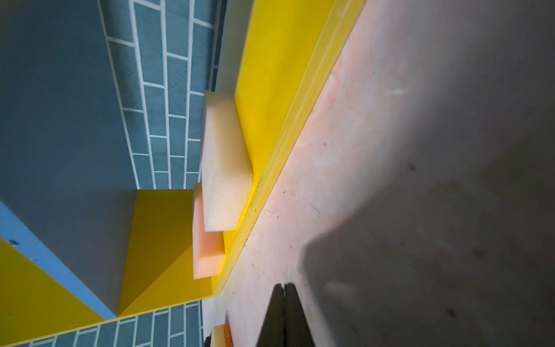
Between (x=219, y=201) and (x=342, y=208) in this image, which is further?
(x=219, y=201)

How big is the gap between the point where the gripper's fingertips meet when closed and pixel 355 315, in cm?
3.5

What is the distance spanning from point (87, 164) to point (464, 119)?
260 mm

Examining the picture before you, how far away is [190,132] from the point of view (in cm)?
49.3

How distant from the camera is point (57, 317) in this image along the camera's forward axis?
0.23m

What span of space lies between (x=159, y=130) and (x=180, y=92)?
0.368 ft

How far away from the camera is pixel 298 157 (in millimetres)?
110

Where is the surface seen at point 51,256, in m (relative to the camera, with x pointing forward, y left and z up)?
(0.126, 0.149, -0.045)

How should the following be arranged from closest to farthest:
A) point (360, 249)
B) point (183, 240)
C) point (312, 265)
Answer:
point (360, 249) → point (312, 265) → point (183, 240)

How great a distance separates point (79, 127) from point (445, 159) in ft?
0.82

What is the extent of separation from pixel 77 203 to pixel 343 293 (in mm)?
207

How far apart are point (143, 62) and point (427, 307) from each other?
48.0 cm

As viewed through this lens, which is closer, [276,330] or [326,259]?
[276,330]

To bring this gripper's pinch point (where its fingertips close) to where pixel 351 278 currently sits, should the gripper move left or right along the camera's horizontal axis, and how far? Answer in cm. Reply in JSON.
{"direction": "right", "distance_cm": 2.8}

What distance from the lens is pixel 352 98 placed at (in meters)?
0.08

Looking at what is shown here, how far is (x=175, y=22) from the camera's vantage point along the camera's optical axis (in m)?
0.33

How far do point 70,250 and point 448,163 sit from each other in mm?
227

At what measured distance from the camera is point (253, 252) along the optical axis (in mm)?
175

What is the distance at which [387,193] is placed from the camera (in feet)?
0.21

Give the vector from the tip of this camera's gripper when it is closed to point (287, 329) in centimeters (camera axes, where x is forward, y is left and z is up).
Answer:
(-2.7, -0.3, 0.3)

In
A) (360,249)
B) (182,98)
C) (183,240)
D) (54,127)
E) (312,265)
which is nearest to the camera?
(360,249)

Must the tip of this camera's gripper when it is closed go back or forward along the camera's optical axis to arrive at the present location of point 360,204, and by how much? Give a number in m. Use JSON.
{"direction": "back", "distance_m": 0.022}

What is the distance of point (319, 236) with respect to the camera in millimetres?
93

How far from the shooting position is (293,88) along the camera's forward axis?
94mm

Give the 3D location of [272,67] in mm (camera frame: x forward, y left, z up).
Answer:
(116, 6, 63)

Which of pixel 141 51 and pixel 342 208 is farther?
pixel 141 51

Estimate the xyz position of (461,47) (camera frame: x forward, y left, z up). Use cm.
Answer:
(4.7, -4.3, 3.1)
